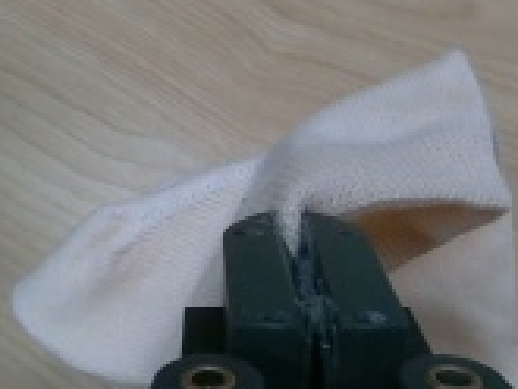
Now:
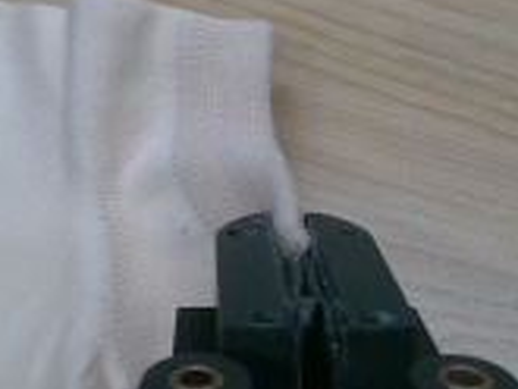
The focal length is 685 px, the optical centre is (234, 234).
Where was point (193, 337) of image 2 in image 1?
on the gripper
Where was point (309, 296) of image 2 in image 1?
on the gripper
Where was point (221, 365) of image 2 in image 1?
on the gripper
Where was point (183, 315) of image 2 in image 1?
on the gripper
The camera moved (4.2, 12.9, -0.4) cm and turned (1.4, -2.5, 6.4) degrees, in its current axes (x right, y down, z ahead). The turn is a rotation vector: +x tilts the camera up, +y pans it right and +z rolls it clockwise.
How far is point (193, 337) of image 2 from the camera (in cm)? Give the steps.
Match in image 1: it moves with the camera, so can't triangulate
Depth ≈ 8.3 cm
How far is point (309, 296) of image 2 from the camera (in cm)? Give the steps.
Match in image 1: it moves with the camera, so can't triangulate
Depth ≈ 8.6 cm
